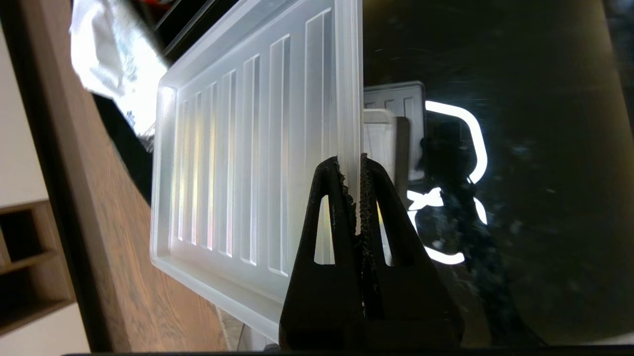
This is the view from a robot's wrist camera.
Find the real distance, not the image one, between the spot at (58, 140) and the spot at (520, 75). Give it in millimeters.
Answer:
Approx. 1528 mm.
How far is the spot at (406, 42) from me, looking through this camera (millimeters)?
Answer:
Approx. 323 mm.
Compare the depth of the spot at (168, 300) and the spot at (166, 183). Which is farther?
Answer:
The spot at (168, 300).
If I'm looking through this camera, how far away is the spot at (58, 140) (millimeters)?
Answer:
Approx. 1238 mm.
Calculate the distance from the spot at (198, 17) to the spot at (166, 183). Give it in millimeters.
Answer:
Approx. 157 mm.
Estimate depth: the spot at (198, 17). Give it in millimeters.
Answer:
Approx. 291 mm.
